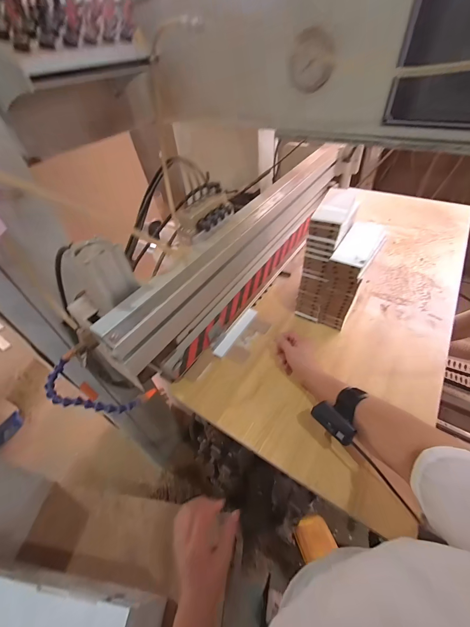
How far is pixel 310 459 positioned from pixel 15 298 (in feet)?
2.143

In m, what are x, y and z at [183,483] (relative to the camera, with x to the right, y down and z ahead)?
(-0.238, 0.778, 1.223)

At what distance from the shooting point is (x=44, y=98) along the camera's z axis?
481 mm

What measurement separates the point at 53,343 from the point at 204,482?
0.941 meters

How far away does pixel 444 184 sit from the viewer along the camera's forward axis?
1.901 m

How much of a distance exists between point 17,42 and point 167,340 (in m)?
0.452

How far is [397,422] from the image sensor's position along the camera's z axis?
1.286 feet

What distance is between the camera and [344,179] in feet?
3.188

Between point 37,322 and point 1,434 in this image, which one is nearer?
point 37,322

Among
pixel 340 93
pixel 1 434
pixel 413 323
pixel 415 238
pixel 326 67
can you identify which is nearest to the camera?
pixel 326 67

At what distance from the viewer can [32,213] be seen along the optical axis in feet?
1.706

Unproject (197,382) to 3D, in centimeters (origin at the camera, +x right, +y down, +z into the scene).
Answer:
(-8.3, 15.1, 58.4)

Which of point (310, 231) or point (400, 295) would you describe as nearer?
point (310, 231)

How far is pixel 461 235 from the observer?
34.17 inches

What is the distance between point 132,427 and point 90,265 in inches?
36.52

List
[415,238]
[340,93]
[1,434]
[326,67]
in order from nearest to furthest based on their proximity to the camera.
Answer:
[326,67] < [340,93] < [415,238] < [1,434]

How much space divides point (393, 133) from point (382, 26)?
14.7cm

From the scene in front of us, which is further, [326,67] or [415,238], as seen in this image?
[415,238]

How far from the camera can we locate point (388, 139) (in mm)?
433

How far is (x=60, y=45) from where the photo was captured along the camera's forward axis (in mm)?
371

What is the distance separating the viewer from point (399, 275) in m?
0.779

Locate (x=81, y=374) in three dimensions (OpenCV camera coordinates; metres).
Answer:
(-0.443, 0.175, 0.767)

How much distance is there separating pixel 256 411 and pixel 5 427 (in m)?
1.642
